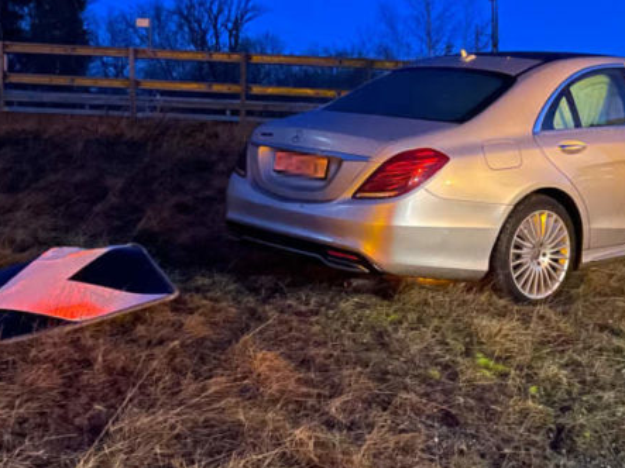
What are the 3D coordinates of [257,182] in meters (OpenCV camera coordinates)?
(-0.30, -0.29, 5.56)

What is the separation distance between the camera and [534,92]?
5480 millimetres

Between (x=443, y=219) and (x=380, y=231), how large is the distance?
35 cm

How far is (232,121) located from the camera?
13.7 m

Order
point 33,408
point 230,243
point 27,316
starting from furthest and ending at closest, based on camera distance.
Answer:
point 230,243 > point 27,316 > point 33,408

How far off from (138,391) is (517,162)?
2405 mm

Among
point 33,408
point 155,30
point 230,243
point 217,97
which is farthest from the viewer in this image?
point 155,30

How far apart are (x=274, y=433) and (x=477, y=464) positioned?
713 millimetres

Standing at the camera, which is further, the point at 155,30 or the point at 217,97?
the point at 155,30

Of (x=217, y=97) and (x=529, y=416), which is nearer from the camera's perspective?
(x=529, y=416)

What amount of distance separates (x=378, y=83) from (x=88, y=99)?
15.2 m

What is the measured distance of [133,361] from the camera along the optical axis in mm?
4275

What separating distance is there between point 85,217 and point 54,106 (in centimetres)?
1548

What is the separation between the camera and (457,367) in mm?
4372

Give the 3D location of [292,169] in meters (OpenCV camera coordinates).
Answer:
(-0.10, -0.35, 5.34)

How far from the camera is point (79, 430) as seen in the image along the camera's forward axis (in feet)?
11.6

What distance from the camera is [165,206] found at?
8648mm

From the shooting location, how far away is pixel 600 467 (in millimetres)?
3316

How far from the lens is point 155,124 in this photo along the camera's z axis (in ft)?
42.6

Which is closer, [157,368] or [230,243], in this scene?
[157,368]

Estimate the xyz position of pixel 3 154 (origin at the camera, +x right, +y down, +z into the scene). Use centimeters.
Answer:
(-358, -94, 1184)

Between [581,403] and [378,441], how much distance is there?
1.01 meters

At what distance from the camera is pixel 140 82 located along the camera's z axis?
16874mm
